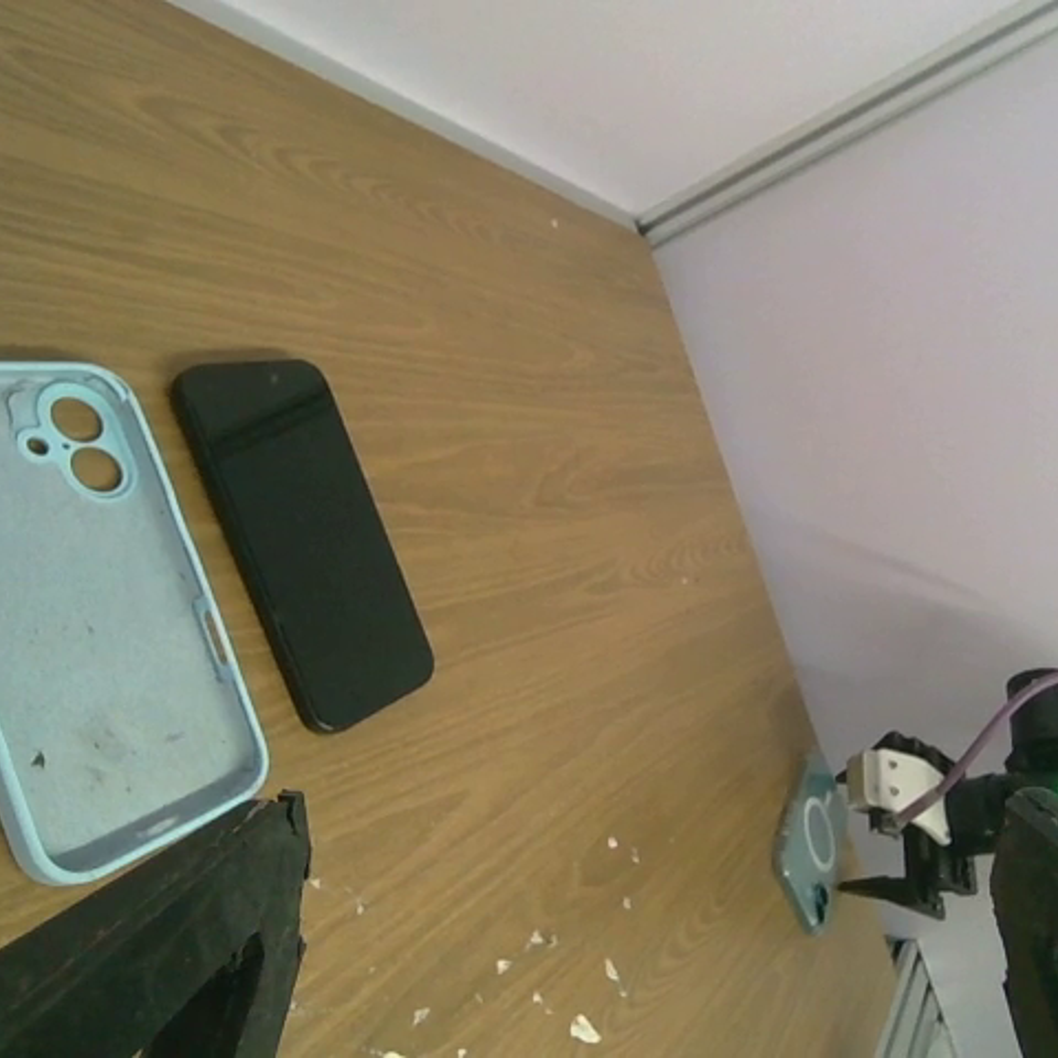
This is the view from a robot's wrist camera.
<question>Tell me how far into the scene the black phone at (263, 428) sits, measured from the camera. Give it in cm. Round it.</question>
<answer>approximately 33 cm</answer>
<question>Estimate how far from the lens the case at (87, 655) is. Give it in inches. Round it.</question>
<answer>approximately 10 in</answer>
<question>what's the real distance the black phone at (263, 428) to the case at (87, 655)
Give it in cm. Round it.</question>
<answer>approximately 11 cm</answer>
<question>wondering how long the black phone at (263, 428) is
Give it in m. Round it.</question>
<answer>approximately 0.15 m</answer>
